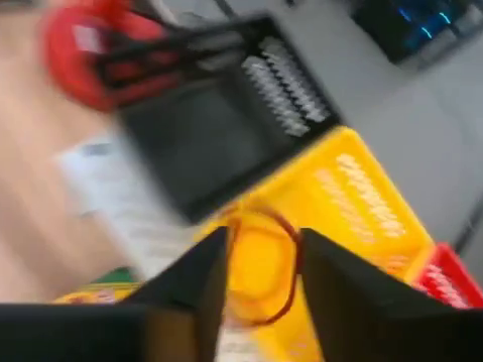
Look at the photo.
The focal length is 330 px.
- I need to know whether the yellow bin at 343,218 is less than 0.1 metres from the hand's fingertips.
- no
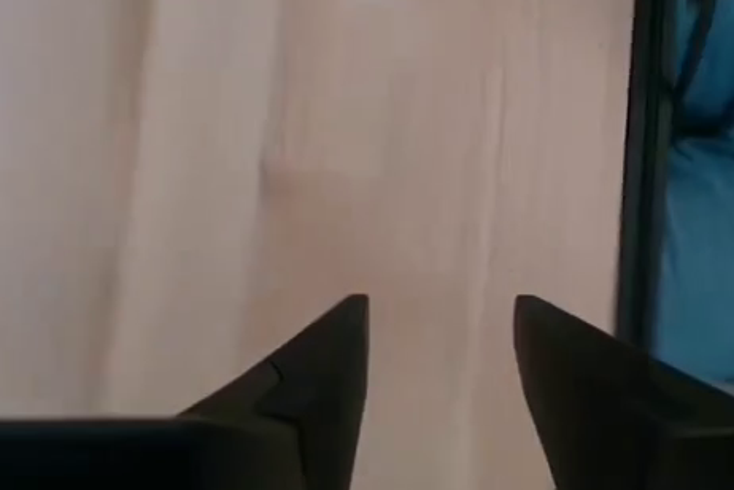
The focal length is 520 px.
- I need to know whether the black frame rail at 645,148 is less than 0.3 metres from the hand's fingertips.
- yes
